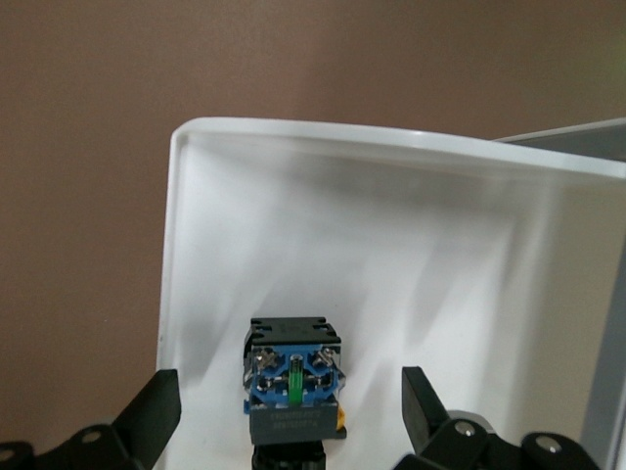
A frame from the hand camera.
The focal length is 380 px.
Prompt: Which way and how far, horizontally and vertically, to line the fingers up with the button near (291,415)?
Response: right by 2 mm, then down by 2 mm

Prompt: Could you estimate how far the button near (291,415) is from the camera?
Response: about 137 mm

